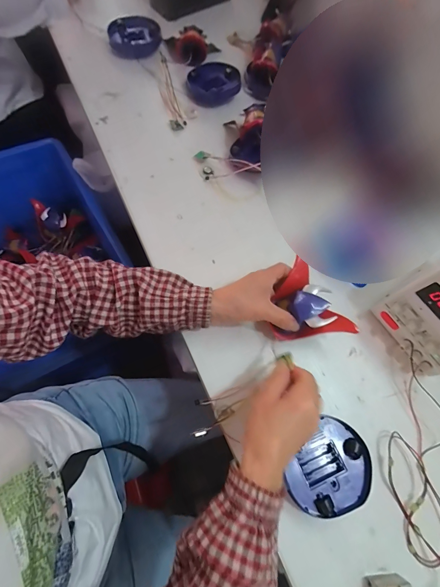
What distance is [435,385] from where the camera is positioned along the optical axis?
43.7 centimetres

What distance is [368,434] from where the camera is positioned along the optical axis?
40.7 centimetres

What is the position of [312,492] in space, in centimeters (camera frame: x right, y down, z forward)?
(11.1, 24.0, 35.3)

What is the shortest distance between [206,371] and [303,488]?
18.6cm

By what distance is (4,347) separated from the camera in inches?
10.98

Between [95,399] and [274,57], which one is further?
[274,57]

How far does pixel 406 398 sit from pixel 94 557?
45.8cm

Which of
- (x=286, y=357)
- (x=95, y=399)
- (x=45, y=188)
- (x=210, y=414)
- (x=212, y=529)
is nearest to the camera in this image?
(x=212, y=529)

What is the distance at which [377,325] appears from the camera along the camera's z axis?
18.35 inches

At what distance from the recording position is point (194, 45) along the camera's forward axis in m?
0.604

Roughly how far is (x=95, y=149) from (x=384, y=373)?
2.521ft

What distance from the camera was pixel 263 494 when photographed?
26.5 centimetres

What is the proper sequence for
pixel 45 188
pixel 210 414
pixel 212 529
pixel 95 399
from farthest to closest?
pixel 45 188, pixel 210 414, pixel 95 399, pixel 212 529

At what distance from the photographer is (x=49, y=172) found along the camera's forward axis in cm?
70.1

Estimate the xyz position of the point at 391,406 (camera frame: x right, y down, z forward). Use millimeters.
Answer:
(247, 162, 423)

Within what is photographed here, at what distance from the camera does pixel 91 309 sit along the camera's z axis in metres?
0.345

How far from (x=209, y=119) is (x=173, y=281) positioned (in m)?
0.391

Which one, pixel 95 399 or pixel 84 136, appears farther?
pixel 84 136

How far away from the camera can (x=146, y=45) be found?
605mm

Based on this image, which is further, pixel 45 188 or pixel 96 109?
pixel 45 188

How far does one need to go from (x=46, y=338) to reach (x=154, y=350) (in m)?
0.558

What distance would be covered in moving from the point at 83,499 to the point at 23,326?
0.242 m

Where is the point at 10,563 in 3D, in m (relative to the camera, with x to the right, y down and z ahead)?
(-0.152, 0.196, 0.213)
